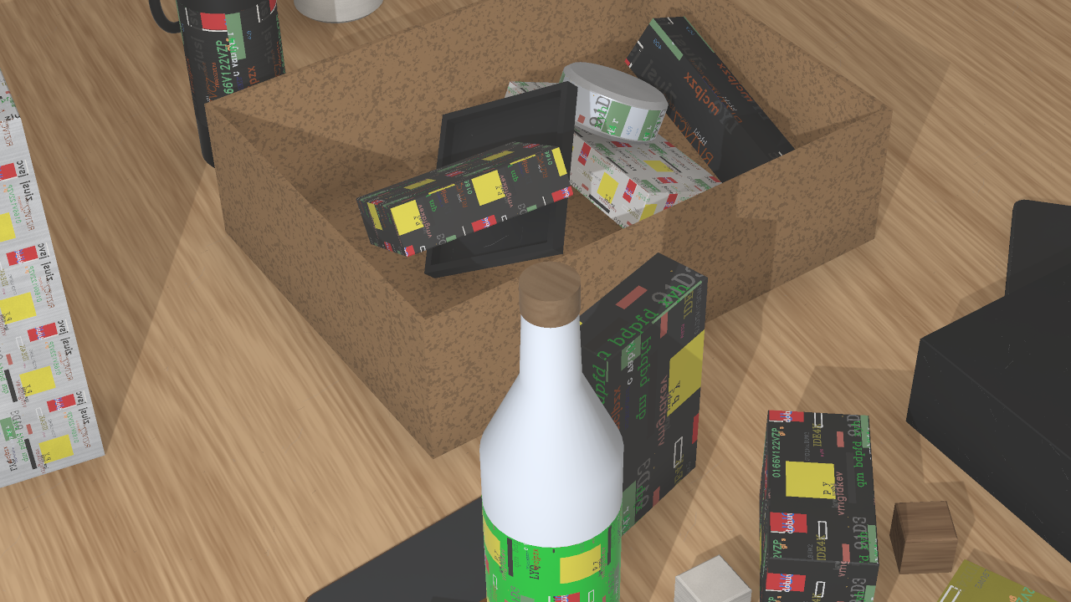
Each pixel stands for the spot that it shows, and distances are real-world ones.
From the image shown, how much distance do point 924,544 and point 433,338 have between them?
32.9 cm

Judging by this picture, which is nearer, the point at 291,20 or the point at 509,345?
the point at 509,345

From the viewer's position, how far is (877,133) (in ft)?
4.189

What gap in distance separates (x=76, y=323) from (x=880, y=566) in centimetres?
60.1

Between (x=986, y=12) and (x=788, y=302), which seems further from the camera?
(x=986, y=12)

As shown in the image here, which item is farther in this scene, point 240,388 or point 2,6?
point 2,6

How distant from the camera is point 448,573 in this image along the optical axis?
3.593 ft

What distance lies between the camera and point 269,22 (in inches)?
53.36

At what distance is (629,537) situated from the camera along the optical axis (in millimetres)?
1127

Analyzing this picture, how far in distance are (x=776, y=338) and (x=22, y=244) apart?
1.730 ft

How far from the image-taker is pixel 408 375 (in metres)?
1.158

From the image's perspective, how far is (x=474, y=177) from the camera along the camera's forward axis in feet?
3.831

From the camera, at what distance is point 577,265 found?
1159 millimetres

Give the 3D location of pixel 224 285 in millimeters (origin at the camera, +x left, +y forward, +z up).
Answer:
(232, 1320, 12)

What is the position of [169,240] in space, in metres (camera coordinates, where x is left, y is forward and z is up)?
(0.282, 1.361, 0.047)

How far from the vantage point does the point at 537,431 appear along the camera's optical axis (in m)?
0.890

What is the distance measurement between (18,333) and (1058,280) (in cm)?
68.1
